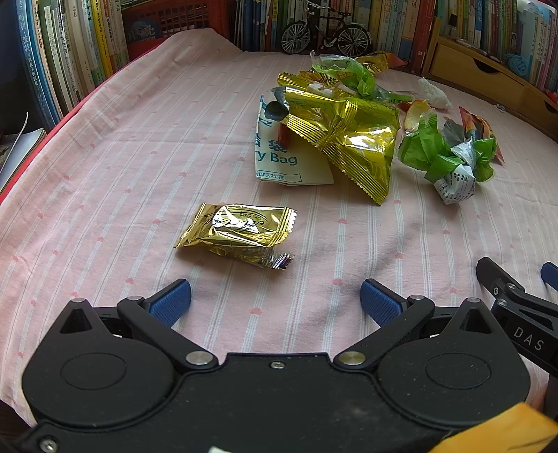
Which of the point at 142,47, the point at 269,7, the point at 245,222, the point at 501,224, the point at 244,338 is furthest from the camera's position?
the point at 142,47

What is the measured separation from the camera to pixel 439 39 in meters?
0.326

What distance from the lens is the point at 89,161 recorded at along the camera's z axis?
0.735 ft

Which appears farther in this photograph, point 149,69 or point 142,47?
point 142,47

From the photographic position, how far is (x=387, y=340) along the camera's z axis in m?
0.065

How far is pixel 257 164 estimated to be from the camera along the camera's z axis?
199 mm

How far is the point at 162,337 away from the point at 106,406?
3.2 centimetres

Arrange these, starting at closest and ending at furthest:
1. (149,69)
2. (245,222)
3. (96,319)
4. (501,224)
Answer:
1. (96,319)
2. (245,222)
3. (501,224)
4. (149,69)

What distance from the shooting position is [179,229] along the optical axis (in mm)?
180

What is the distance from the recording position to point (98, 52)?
0.312m

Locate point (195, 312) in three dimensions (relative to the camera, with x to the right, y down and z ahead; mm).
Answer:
(-49, 57, 146)

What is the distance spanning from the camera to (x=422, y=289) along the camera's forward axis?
0.154m

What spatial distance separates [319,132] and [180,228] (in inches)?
4.67

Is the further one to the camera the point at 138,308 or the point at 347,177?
the point at 347,177

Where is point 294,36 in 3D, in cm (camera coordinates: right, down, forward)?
(3.0, -32.4, 37.9)

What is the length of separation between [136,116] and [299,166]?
0.222 meters

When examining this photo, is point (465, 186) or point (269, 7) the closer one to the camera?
point (465, 186)

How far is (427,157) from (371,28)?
0.381 m

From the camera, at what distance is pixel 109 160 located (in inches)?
8.89

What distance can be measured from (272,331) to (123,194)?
0.168 m

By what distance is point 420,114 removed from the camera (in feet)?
0.864

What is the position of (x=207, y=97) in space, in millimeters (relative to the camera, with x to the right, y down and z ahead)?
(-87, -152, 293)

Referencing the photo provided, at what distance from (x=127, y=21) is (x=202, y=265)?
53.0cm
